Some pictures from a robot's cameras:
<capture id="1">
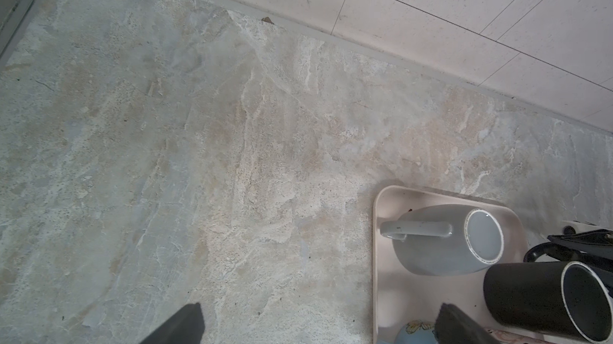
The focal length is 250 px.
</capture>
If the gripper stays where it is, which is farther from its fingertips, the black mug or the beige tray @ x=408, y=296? The black mug
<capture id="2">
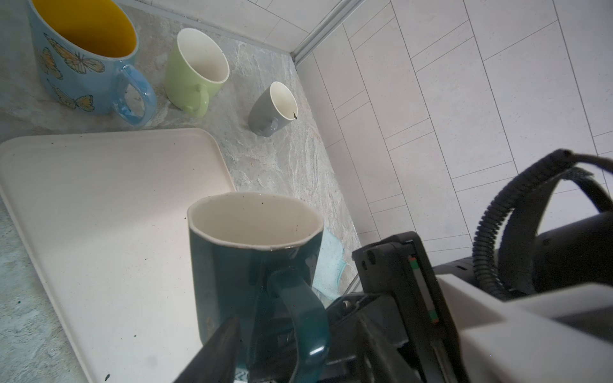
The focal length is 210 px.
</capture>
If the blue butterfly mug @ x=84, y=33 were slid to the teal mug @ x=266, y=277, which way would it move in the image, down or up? Down
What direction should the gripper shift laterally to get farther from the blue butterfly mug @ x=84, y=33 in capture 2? Right
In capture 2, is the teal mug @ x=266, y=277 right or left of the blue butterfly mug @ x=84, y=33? Right
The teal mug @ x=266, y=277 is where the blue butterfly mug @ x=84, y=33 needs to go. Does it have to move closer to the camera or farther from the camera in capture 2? Closer
